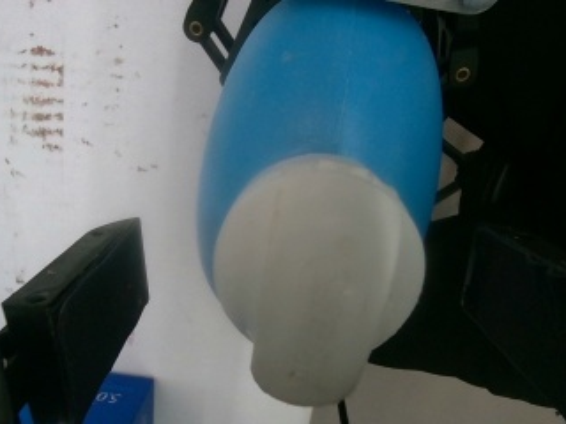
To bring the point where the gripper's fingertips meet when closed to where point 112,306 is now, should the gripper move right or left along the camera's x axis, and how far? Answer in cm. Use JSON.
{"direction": "left", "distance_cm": 4.1}

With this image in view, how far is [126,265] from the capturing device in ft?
0.284

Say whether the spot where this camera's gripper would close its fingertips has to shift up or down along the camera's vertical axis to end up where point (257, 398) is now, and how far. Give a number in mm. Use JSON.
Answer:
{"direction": "down", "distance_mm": 168}

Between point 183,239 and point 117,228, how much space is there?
23.1 cm

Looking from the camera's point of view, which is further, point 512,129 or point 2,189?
point 512,129

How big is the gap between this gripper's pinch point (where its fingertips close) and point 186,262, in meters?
0.228

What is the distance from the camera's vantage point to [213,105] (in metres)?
0.291

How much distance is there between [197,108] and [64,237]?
0.510 ft

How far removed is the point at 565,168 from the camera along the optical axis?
0.396 metres

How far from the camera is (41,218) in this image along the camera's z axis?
12.03 inches

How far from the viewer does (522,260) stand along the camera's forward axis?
7.9cm

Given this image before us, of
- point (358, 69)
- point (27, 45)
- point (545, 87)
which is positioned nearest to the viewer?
point (358, 69)

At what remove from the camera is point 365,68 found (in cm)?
10.6

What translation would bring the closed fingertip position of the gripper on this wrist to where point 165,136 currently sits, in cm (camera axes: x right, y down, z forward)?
(-9.7, -6.5, 18.2)

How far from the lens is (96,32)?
10.87 inches

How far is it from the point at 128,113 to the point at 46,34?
0.266 ft

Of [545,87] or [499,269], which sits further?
[545,87]

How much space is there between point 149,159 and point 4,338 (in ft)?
0.833

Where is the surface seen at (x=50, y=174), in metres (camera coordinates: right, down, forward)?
(-0.187, -0.031, 0.298)

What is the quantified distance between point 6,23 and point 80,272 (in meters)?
0.303

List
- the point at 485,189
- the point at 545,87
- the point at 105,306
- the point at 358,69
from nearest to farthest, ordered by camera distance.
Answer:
the point at 105,306
the point at 358,69
the point at 545,87
the point at 485,189

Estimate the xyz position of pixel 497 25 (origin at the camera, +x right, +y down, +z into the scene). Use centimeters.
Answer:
(20.4, -17.8, 37.2)

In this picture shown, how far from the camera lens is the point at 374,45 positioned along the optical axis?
109 mm

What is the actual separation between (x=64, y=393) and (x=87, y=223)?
0.900 feet

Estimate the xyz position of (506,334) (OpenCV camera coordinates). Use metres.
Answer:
(0.048, 0.026, 0.084)

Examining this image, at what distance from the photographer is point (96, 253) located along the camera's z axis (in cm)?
7.7
